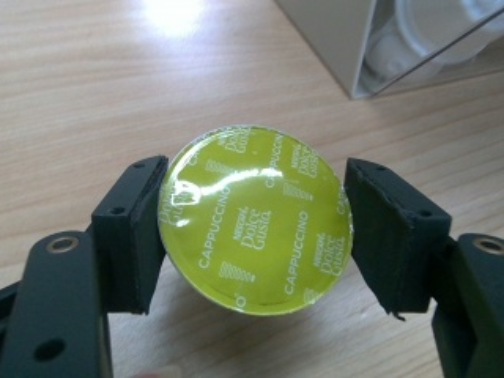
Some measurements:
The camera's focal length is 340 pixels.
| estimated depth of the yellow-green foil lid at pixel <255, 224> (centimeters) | 8.1 |
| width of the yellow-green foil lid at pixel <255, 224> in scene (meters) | 0.047 |
